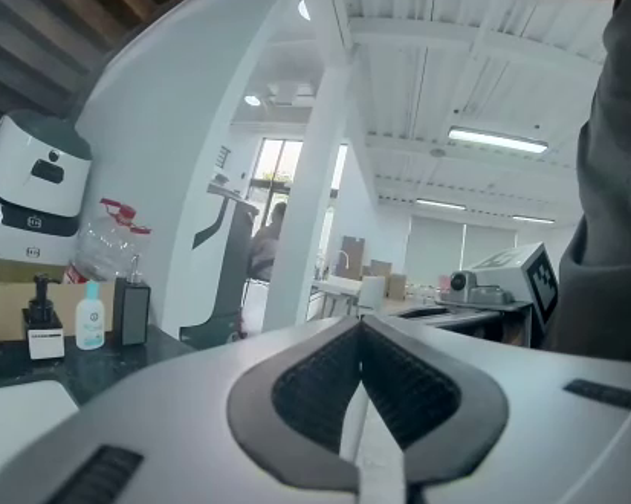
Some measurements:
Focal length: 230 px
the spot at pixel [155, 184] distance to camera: 0.9 m
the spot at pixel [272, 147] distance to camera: 3.7 m
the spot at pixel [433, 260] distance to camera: 3.8 m
